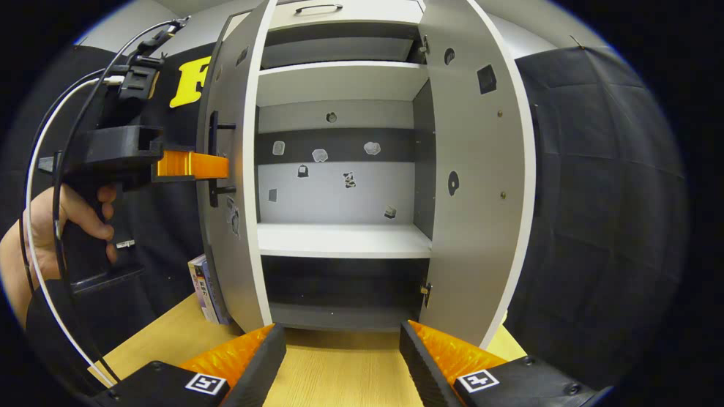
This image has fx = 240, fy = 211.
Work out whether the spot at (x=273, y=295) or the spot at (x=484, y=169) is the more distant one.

The spot at (x=273, y=295)

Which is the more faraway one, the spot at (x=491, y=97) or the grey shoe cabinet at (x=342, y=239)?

The grey shoe cabinet at (x=342, y=239)

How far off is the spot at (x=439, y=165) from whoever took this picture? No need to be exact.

17 in

